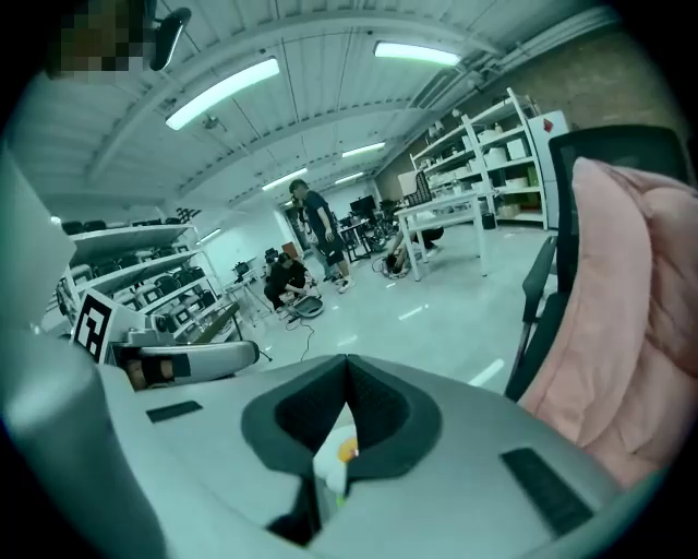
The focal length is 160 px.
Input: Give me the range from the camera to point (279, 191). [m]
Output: roughly 4.83 m
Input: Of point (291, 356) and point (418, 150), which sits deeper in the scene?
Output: point (418, 150)
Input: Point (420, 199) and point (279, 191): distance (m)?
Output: roughly 4.95 m
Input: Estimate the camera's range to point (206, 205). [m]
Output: roughly 3.07 m
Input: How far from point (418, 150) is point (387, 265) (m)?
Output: roughly 3.93 m
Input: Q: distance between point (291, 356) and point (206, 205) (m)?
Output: roughly 4.20 m
